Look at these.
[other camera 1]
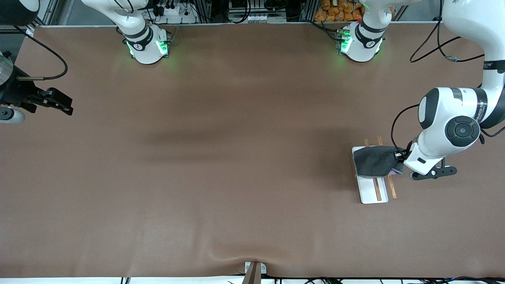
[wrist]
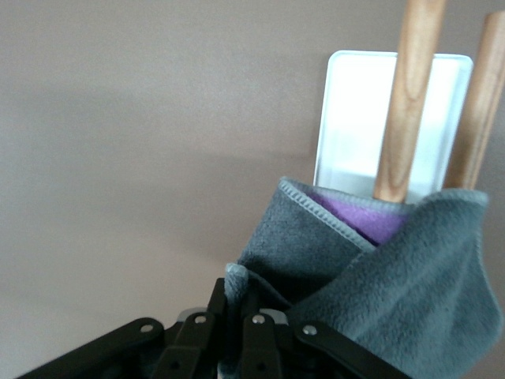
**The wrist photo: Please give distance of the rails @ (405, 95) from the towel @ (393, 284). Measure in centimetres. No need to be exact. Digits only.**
8

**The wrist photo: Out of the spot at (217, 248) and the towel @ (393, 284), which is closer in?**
towel @ (393, 284)

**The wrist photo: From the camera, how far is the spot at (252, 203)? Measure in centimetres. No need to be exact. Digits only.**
30

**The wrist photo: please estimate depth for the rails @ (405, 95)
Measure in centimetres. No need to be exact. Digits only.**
13

